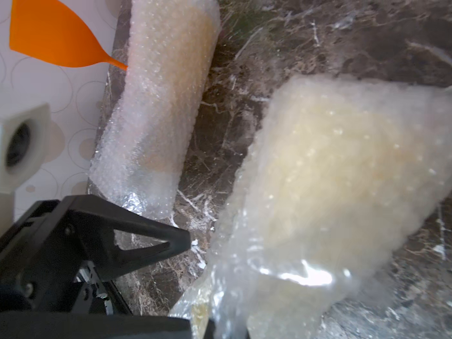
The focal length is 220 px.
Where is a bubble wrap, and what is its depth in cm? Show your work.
Pixel: (137, 162)
Endpoints: (122, 93), (196, 112)
Size in the image = √((196 - 122)² + (112 - 93)²) = 76 px
Actual size ≈ 8.7 cm
Distance = focal length · actual size / size in the image = 220 · 8.7 / 76 = 25.2 cm
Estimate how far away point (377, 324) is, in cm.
15.9
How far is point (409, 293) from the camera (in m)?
0.148
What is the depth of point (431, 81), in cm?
14.7
